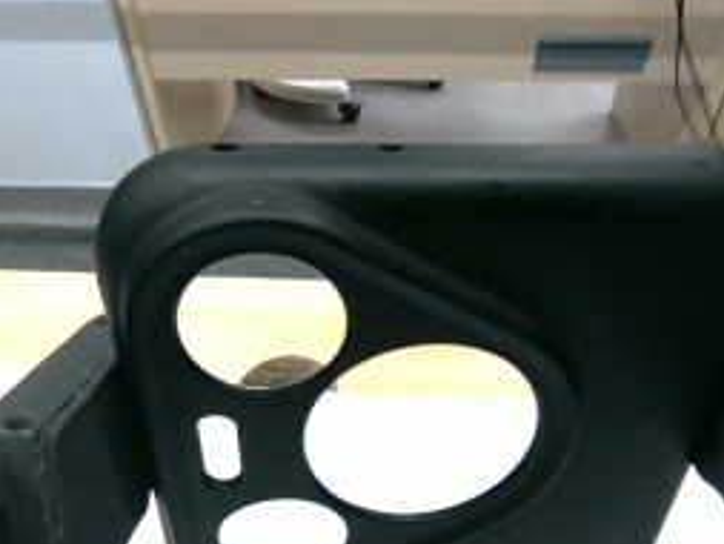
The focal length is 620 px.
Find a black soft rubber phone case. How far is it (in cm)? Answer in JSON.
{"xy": [579, 259], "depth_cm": 7.2}
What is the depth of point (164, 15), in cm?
121.4
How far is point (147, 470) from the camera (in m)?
0.085
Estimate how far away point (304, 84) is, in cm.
175.8
